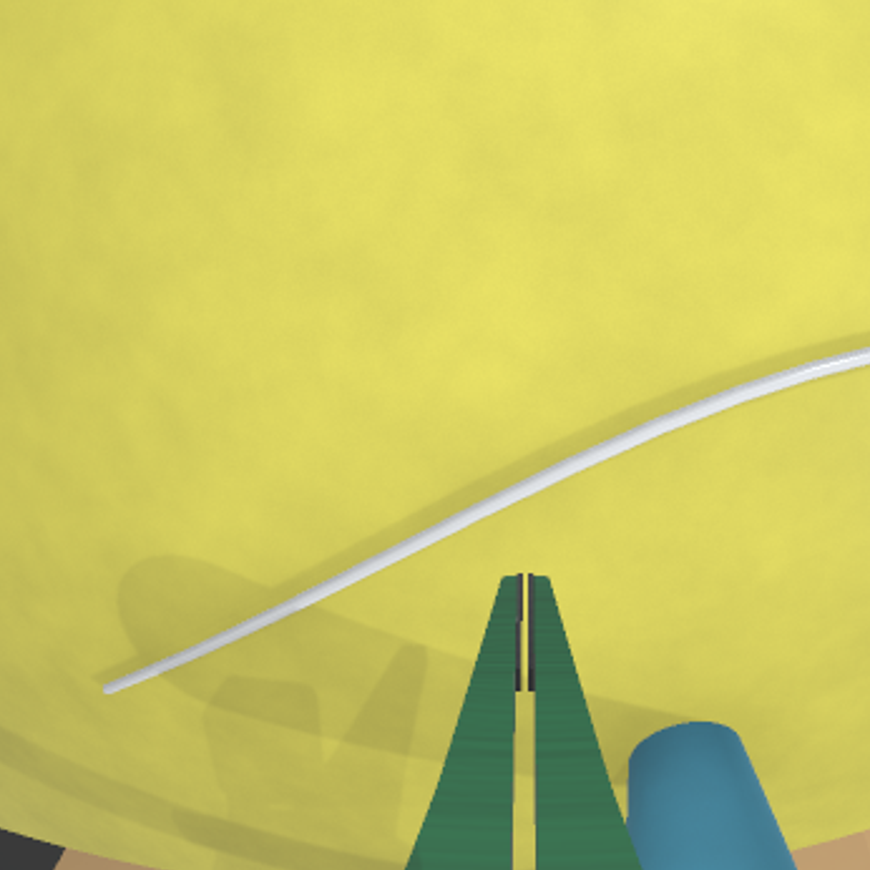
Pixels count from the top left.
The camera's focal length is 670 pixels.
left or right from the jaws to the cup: right
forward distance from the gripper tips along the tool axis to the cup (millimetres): 11
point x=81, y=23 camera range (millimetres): 171
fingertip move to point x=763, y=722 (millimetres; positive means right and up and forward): 111, -170, 87
